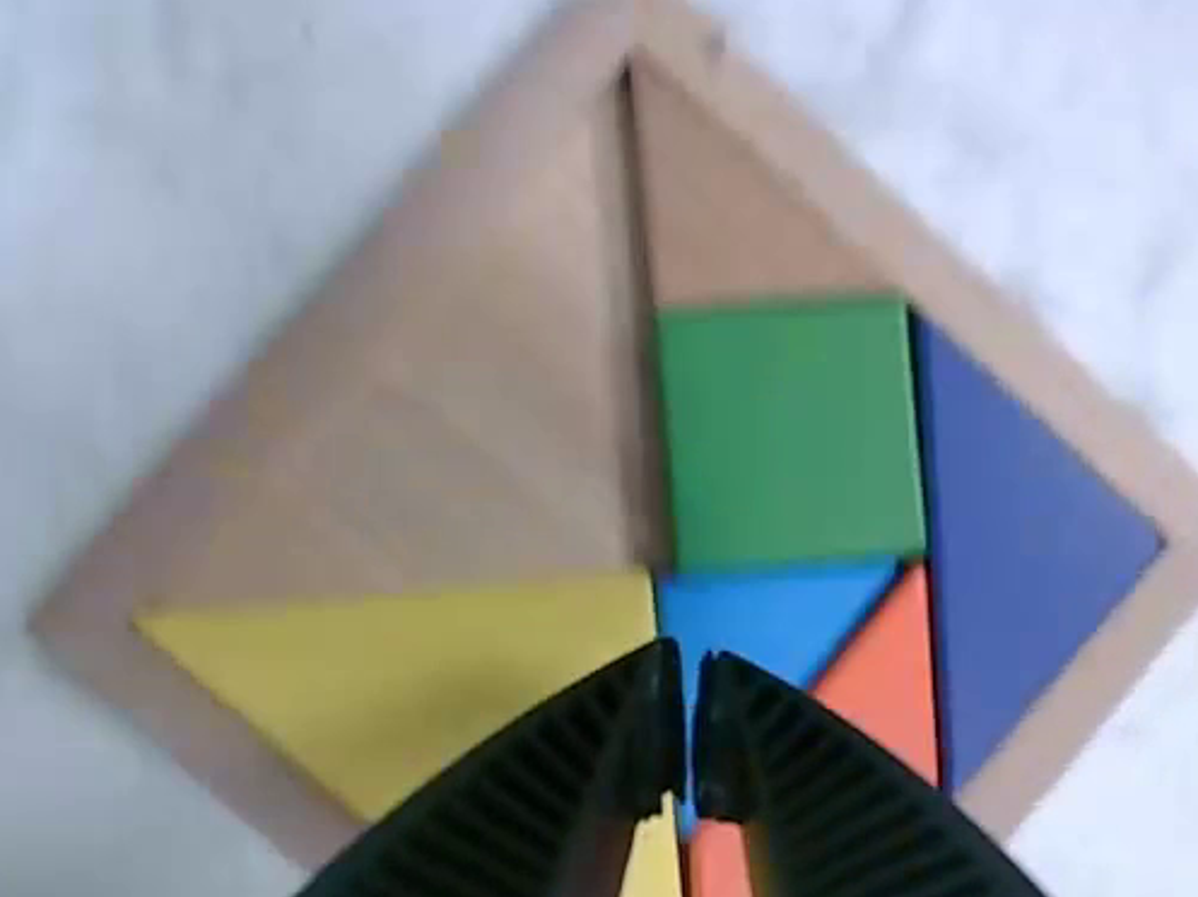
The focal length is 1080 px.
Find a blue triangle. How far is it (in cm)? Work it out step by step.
Pixel: (1040, 550)
Edge pixels: (930, 556), (1161, 541)
Apparent span = sqrt((1161 - 930)^2 + (556 - 541)^2) = 231 px
Actual span ≈ 3.4 cm
Distance = focal length * actual span / apparent span = 1080 * 3.4 / 231 = 15.9 cm
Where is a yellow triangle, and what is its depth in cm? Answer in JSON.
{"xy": [382, 686], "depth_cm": 15.1}
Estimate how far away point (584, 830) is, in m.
0.099
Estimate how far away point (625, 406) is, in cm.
15.4
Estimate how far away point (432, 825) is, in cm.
9.7
